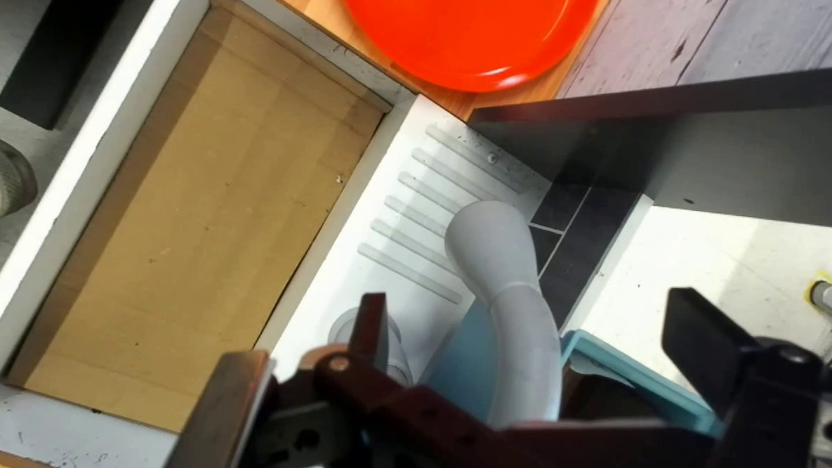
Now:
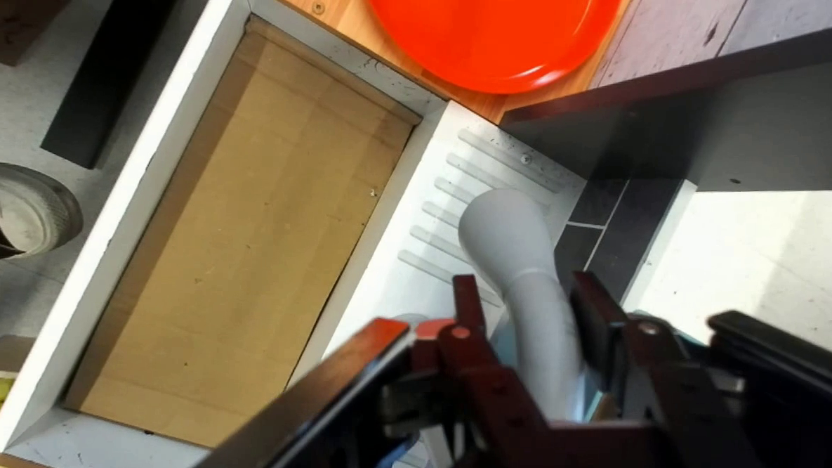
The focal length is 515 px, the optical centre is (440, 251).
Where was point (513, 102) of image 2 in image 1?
[482, 101]
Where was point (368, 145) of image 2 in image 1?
[336, 131]
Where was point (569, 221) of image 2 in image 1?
[532, 222]
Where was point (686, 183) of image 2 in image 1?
[643, 196]
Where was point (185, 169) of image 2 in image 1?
[141, 144]
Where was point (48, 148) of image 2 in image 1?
[4, 105]
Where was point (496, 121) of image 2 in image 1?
[465, 118]
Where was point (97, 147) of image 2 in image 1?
[58, 107]
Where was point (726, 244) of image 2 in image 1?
[691, 241]
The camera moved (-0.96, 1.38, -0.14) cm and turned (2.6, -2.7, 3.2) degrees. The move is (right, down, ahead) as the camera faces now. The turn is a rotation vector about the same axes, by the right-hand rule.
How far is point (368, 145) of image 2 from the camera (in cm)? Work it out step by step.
In image 1: (336, 131)
Lens distortion: small
With the camera's turn undone = (336, 131) rotated by (-2.6, 2.7, -3.2) degrees = (356, 161)
Disparity in y = 161 - 145 = 16 px
Pixels from centre = 161 - 251 = -90 px
Depth = (focal length · move down - pixels from centre · move ahead) / disparity = (515 · 1.38 - (-90) · (-0.14)) / 16 = (710.7 - 12.6) / 16 = 698.1 / 16 = 43.6 cm
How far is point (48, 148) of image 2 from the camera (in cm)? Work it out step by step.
In image 1: (4, 105)
Lens distortion: small
With the camera's turn undone = (4, 105) rotated by (-2.6, 2.7, -3.2) degrees = (42, 157)
Disparity in y = 157 - 148 = 9 px, too small to triangulate
Estimated depth ≈ 74.5 cm
